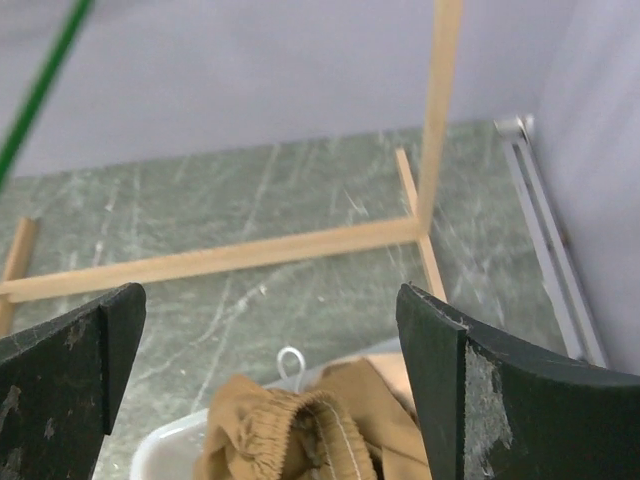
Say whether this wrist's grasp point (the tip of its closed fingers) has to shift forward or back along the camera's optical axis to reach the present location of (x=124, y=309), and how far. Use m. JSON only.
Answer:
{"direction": "back", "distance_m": 0.021}

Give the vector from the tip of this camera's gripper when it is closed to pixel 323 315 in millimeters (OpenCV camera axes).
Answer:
(20, 75, 387)

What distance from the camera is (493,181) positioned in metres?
0.605

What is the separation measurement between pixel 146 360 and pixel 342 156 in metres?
0.396

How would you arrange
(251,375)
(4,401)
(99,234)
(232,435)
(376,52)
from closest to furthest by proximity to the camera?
(4,401), (232,435), (251,375), (376,52), (99,234)

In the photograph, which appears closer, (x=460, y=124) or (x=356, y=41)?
(x=356, y=41)

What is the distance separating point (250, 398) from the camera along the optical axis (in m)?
0.311

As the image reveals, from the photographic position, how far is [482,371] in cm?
8.6

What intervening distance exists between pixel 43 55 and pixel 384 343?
0.579 meters

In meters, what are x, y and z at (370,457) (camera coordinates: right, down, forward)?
(0.034, 0.147, 0.297)

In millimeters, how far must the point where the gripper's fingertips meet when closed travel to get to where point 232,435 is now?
194

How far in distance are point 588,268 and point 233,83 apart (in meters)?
0.512

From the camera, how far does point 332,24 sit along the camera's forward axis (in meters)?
0.531

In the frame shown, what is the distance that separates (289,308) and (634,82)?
1.395ft

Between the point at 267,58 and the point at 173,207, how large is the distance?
259 mm

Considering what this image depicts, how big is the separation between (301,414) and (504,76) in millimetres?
521

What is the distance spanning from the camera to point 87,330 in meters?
0.104

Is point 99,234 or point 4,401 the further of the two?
point 99,234

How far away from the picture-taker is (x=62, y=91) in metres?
0.596

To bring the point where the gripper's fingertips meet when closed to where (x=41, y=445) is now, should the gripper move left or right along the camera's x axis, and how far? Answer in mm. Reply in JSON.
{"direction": "left", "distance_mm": 39}

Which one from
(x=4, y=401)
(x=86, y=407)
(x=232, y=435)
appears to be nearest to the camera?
(x=4, y=401)

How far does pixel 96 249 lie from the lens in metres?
0.628

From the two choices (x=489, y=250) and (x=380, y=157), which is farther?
(x=380, y=157)

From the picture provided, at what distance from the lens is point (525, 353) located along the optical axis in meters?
0.087

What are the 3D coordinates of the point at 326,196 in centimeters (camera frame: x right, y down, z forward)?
(0.8, -6.2, 62.5)

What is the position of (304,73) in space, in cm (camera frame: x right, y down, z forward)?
(-2.2, -22.6, 58.8)

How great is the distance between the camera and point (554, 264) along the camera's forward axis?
0.546 meters
